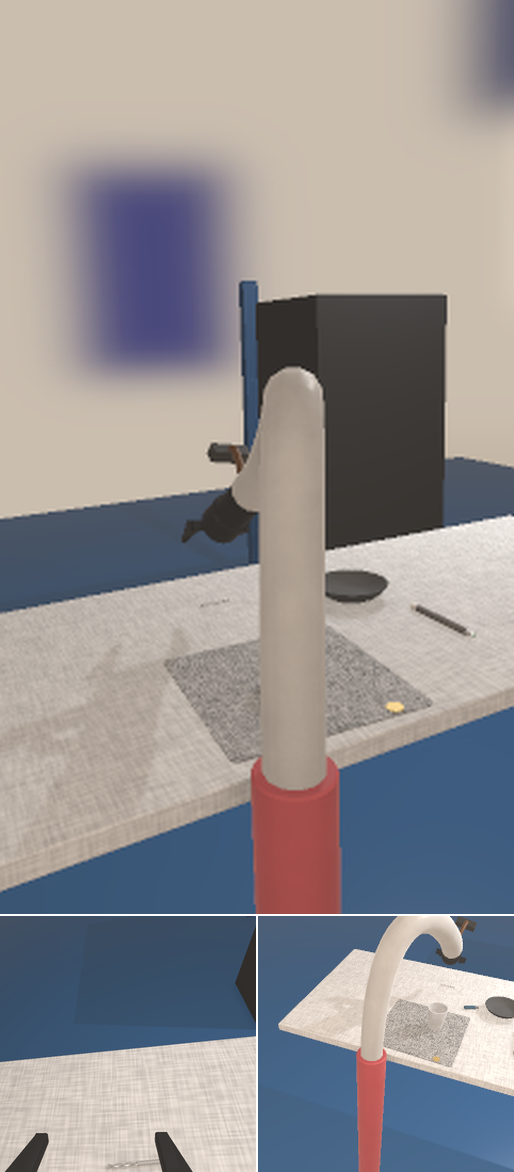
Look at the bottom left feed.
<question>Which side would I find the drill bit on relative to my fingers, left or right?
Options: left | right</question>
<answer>right</answer>
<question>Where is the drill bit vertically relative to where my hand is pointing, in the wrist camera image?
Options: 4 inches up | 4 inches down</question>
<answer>4 inches down</answer>
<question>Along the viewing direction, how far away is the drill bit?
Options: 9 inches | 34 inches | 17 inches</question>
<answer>9 inches</answer>
